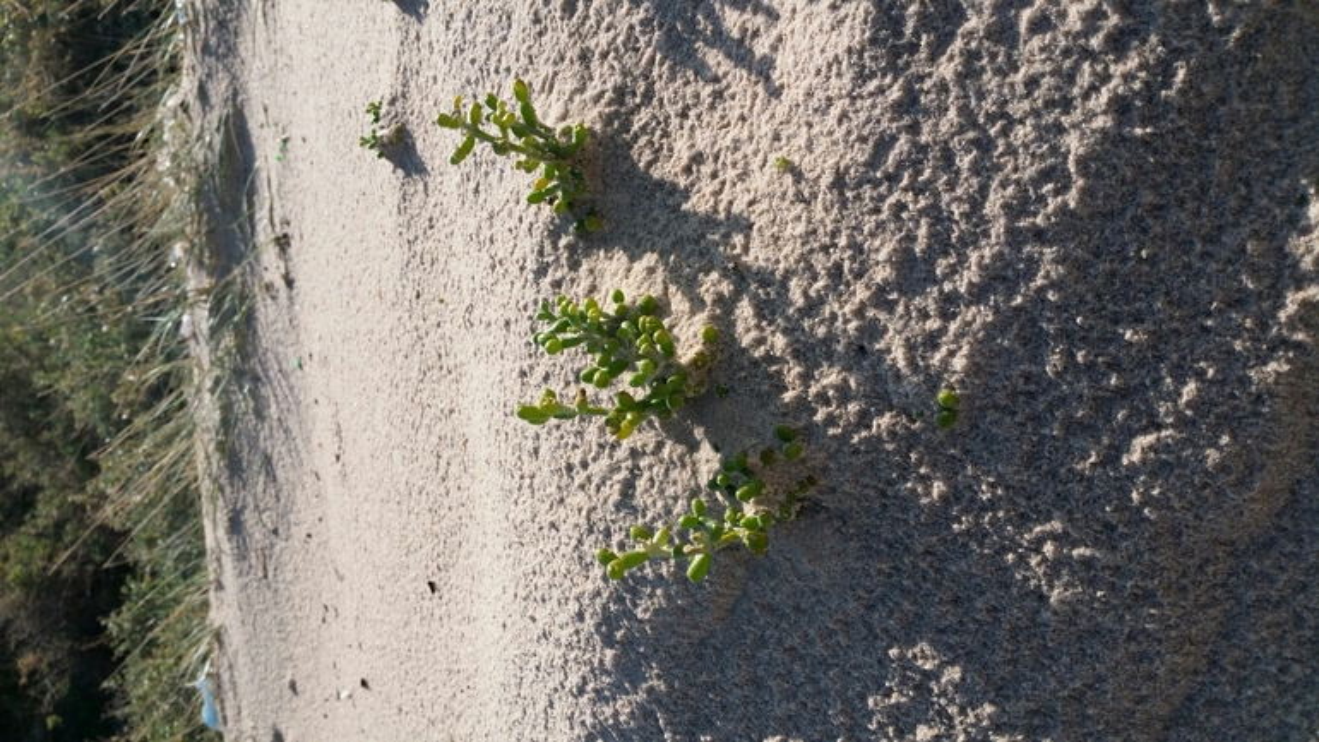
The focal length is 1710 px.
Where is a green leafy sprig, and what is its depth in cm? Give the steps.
Position in the image: (725, 526)
Opposite edges: (610, 578), (800, 454)
Apparent size = sqrt((800 - 610)**2 + (578 - 454)**2) = 227 px
Actual size ~ 15.0 cm
Distance from the camera = focal length * actual size / apparent size = 1710 * 15.0 / 227 = 113.0 cm
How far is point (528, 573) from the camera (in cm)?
138.0
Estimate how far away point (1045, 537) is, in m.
1.036
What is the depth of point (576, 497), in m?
1.306
